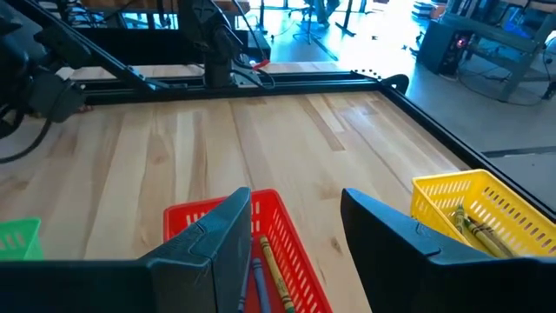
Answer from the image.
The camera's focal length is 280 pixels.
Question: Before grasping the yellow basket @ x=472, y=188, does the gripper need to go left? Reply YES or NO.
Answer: NO

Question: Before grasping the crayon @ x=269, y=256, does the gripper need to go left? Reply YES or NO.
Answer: YES

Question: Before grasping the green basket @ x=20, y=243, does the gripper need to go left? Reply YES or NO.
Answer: YES

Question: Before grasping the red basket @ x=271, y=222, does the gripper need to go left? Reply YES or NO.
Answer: YES

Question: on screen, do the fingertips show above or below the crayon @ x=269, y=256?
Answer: Above

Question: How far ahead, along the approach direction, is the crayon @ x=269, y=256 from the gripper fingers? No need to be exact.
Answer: Around 14 cm

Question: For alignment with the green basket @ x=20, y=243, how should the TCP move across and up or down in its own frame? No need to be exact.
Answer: 24 cm left, 10 cm down

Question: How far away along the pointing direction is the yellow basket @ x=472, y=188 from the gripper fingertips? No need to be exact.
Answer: Around 22 cm

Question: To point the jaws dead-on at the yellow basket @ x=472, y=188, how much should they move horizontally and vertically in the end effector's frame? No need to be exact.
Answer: 23 cm right, 11 cm down

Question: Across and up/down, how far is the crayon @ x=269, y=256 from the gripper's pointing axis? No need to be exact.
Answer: 2 cm left, 14 cm down

